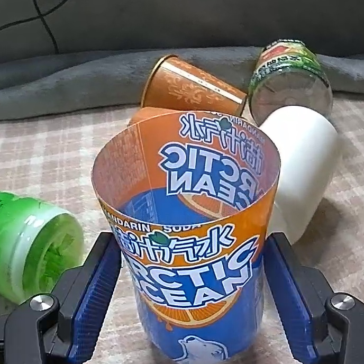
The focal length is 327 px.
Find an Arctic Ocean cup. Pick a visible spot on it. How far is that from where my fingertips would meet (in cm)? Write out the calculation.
Where the fingertips would meet: pixel (192, 240), depth: about 13.1 cm
Arctic Ocean cup: pixel (191, 243), depth: about 8.7 cm
Forward = object depth - fingertip depth = 8.7 - 13.1 = -4.4 cm
Right of the fingertips: about 0.0 cm
Down from the fingertips: about -1.1 cm
Distance = sqrt(forward^2 + right^2 + down^2) = sqrt((-4.4)^2 + 0.0^2 + (-1.1)^2) = 4.5 cm
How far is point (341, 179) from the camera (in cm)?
28.9
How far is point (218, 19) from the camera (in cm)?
36.7
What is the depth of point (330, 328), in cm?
7.1
